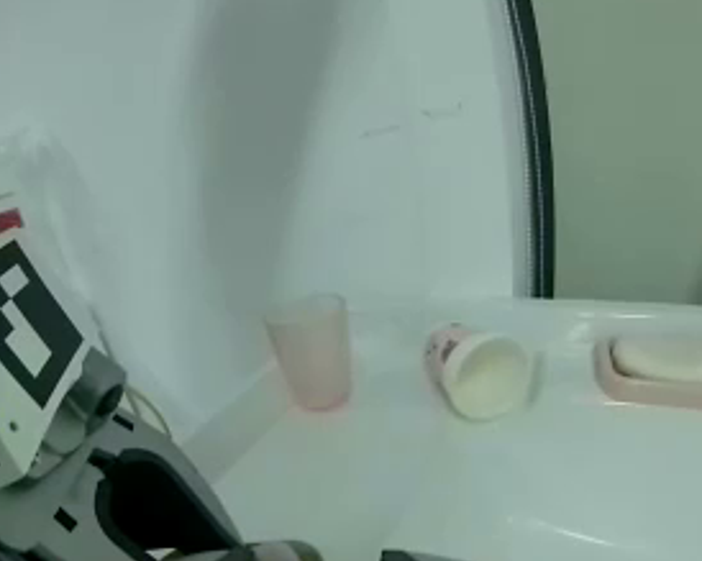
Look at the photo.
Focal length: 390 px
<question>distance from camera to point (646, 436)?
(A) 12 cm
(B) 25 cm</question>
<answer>(B)</answer>
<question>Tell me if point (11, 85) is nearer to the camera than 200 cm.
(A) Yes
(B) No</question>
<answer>(A)</answer>
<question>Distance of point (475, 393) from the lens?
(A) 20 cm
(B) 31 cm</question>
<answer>(B)</answer>
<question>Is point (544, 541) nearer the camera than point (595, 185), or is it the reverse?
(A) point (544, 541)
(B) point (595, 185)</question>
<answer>(A)</answer>
